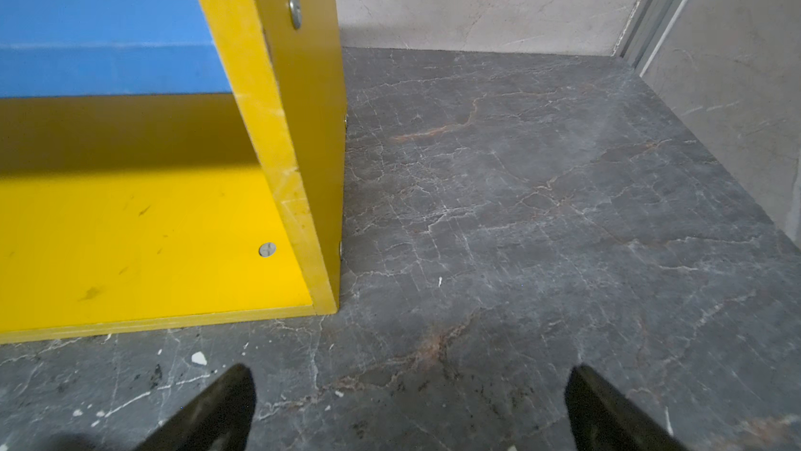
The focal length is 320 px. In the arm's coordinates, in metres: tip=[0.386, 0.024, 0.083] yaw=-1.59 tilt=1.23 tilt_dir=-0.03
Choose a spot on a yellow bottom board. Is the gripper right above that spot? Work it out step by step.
Yellow bottom board: pixel (122, 230)
Going straight down, the gripper lands at: (400, 432)
Offset right in the picture ~ -0.176 m
Offset up in the picture ~ 0.097 m
Picture right, in the arm's axes = (cos(yaw), sin(yaw)) = (cos(-1.59), sin(-1.59)) = (-0.019, -1.000)
Picture up, in the arm's axes = (-sin(yaw), cos(yaw)) = (1.000, -0.019)
Move = offset right * picture right + offset up * picture up = -0.176 * (-0.019, -1.000) + 0.097 * (1.000, -0.019) = (0.100, 0.174) m
New position = tip + move = (0.386, 0.024) + (0.100, 0.174) = (0.486, 0.198) m
Distance to move = sqrt(0.100**2 + 0.174**2) = 0.201 m
Lined up (within 0.02 m)? 0.201 >= 0.02, so no
